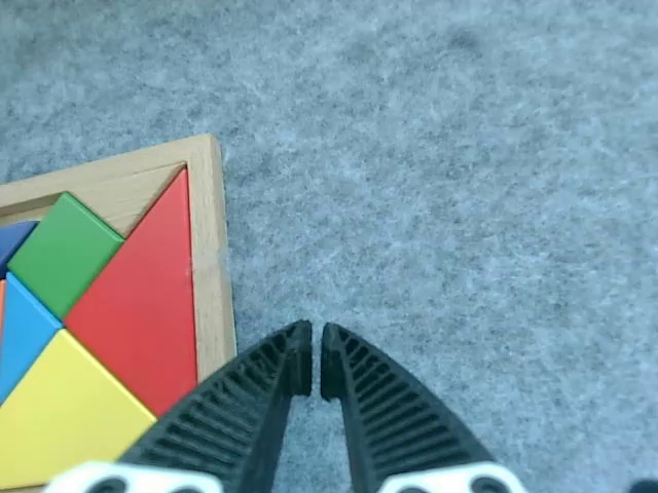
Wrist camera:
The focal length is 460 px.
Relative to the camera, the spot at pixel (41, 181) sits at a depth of 7.1in.
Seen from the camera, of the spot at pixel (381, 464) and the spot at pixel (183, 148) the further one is the spot at pixel (183, 148).
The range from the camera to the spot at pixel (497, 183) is 6.0in.
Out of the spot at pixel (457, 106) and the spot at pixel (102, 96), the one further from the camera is the spot at pixel (102, 96).
